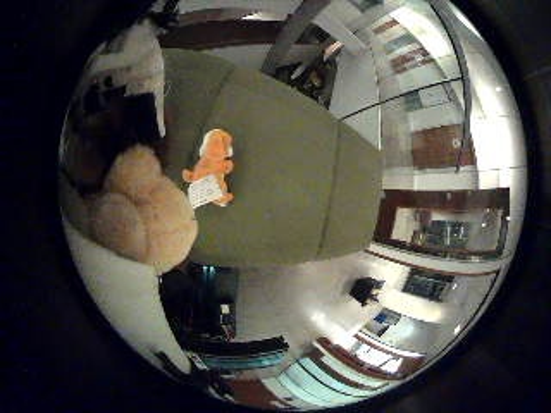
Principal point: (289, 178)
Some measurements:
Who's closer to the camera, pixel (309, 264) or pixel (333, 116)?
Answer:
Pixel (333, 116)
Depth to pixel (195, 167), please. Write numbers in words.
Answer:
Twenty-eight centimetres
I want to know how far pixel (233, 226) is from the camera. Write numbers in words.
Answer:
Thirty-eight centimetres
